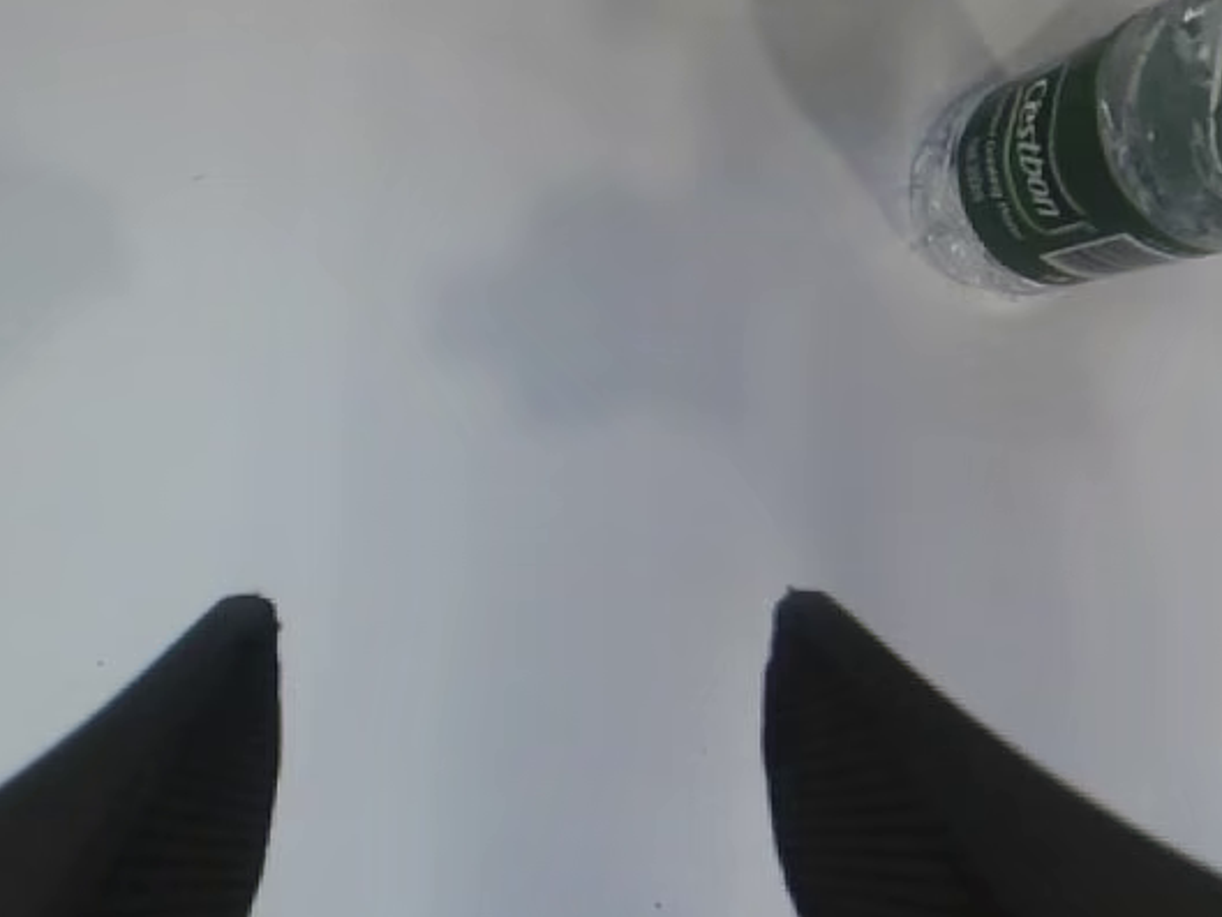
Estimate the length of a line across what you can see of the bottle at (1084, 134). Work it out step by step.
Actual size ≈ 5.2 cm
Edge pixels: (1068, 58), (1115, 273)
Size in pixels = √((1115 − 1068)² + (273 − 58)²) = 220 px
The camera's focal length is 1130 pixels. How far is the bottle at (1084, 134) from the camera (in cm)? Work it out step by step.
Distance = focal length × actual size / size in pixels = 1130 × 5.2 / 220 = 26.7 cm
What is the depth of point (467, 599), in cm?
28.8
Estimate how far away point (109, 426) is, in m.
0.274
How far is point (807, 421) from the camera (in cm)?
31.1
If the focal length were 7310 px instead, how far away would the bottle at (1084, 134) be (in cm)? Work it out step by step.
Distance = focal length × actual size / size in pixels = 7310 × 5.2 / 220 = 172.8 cm
